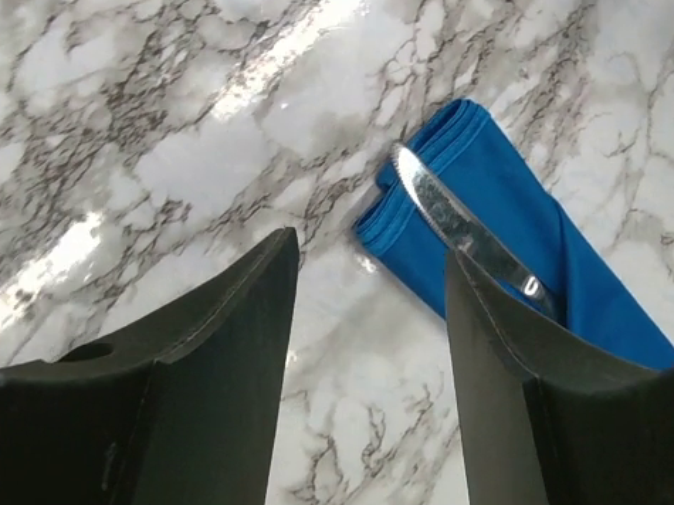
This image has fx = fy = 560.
**The gripper must shift which way to line up with the silver serrated knife, left or right?**
That's right.

**The napkin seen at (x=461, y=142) closer than 0.2 m to the fingertips? Return a boolean.**
True

**how far ahead along the gripper direction is the silver serrated knife
[m]**
0.086 m along the approach axis.

